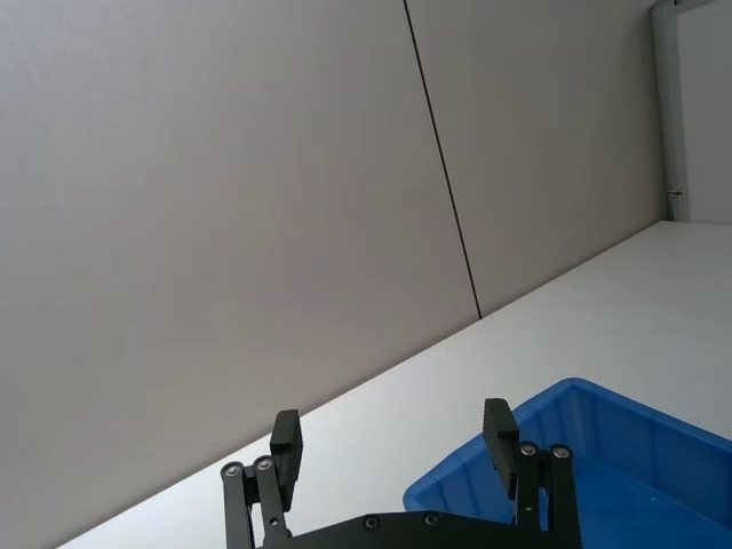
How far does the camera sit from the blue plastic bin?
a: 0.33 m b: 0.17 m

a

